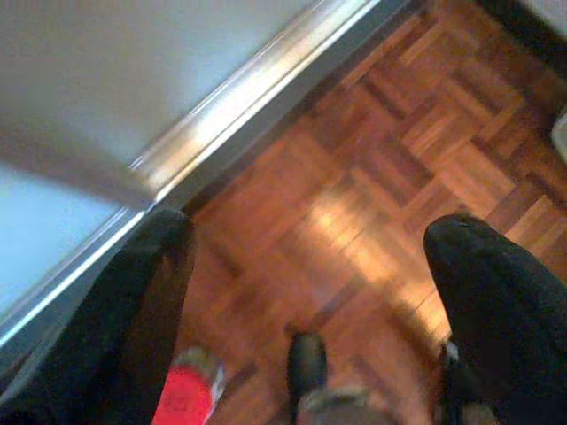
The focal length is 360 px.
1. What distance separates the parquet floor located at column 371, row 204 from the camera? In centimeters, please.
69.5 cm.
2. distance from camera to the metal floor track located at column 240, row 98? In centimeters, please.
60.4 cm.
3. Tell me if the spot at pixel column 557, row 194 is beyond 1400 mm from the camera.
No.
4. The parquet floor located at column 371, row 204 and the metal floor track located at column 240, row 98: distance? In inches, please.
12.4 in.
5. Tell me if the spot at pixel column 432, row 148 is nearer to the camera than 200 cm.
Yes.
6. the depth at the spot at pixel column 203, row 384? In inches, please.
21.5 in.
